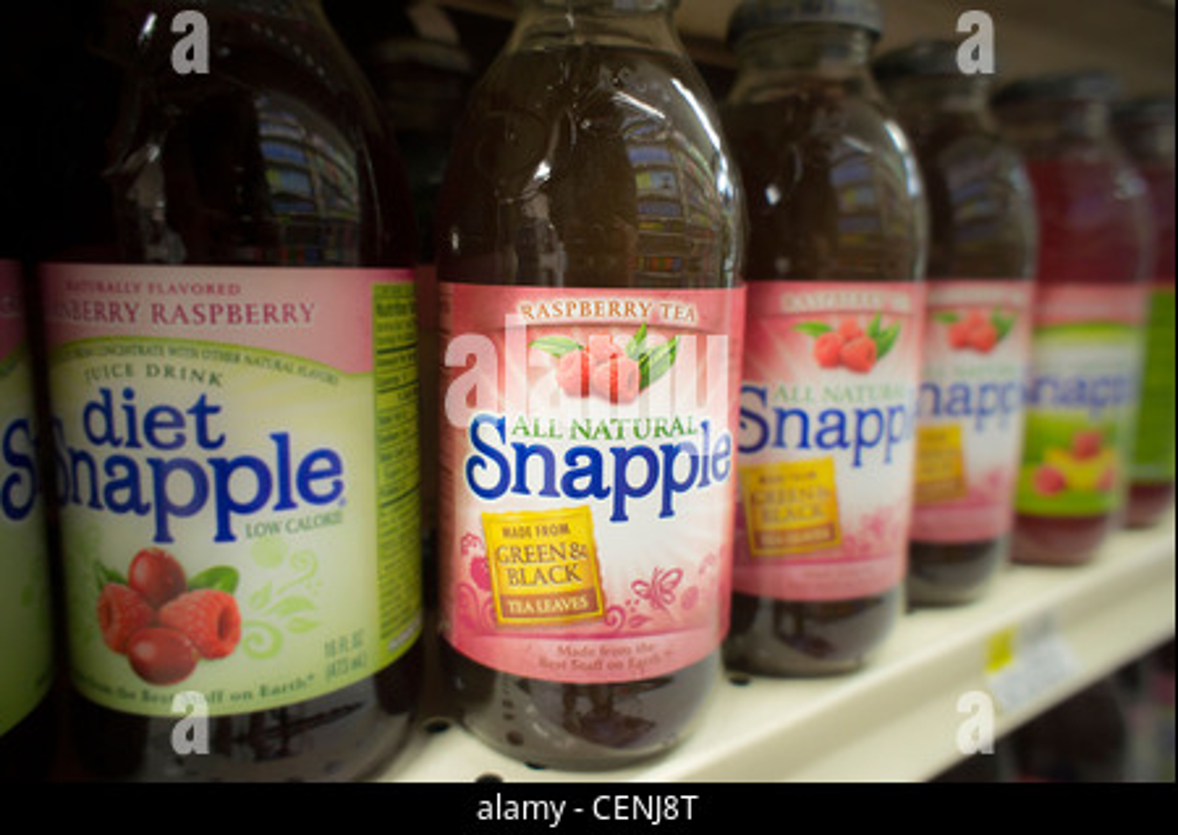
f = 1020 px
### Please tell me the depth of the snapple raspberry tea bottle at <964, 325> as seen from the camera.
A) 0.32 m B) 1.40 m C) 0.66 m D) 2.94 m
A) 0.32 m

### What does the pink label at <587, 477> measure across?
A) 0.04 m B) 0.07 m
B) 0.07 m

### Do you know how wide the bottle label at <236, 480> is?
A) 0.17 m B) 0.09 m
B) 0.09 m

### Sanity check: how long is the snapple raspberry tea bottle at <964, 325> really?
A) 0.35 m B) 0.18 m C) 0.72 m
B) 0.18 m

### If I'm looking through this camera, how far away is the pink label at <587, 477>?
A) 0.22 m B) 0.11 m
A) 0.22 m

